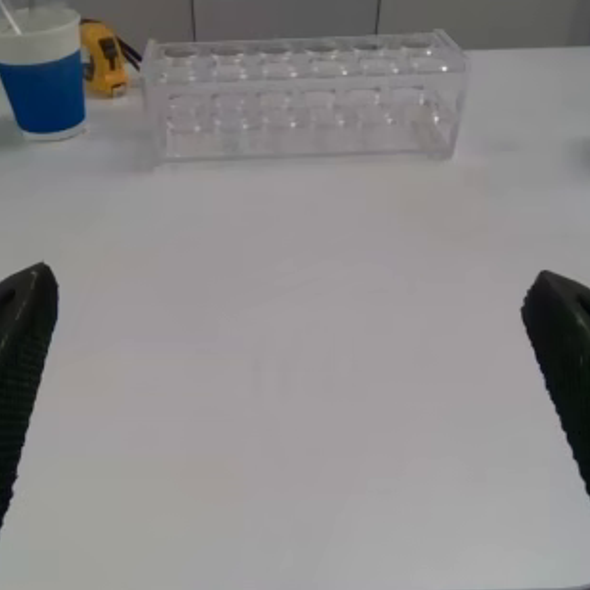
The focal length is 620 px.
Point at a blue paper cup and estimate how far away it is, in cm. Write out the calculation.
Pixel: (37, 54)
Opposite edges: (30, 11), (36, 138)
Span in pixels = sqrt((36 - 30)^2 + (138 - 11)^2) = 127 px
Actual span ≈ 9.7 cm
Depth = focal length * actual span / span in pixels = 620 * 9.7 / 127 = 47.4 cm
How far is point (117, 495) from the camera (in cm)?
26.0
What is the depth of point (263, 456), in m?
0.272
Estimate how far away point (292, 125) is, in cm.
47.3
